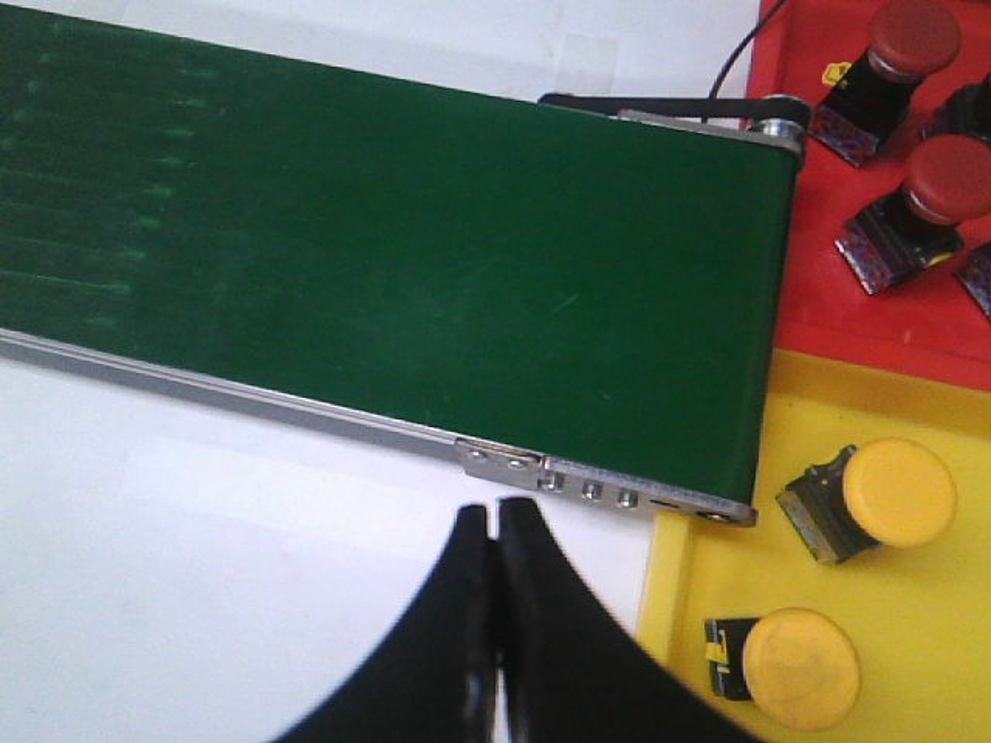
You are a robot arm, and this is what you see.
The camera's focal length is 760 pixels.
### need to line up on the yellow tray at (x=914, y=607), how much each way
Measure in centimeters.
17.6 cm to the right, 14.5 cm down

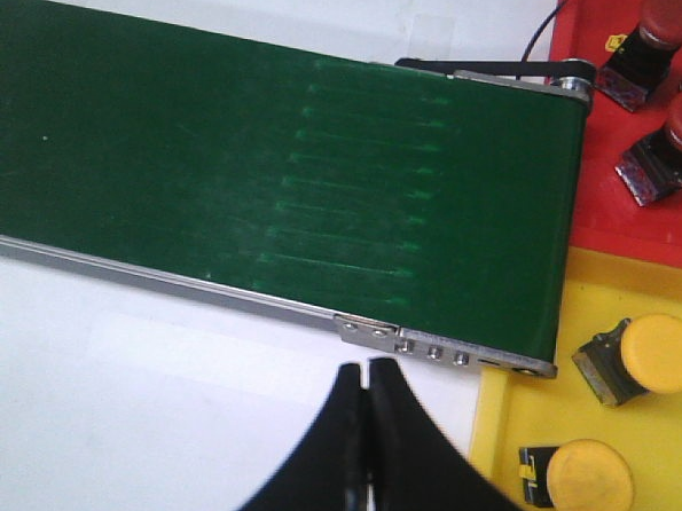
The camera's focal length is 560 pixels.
### need to line up on the yellow tray at (x=673, y=439), how much each way
Measure in centimeters.
17.4 cm to the right, 14.4 cm down

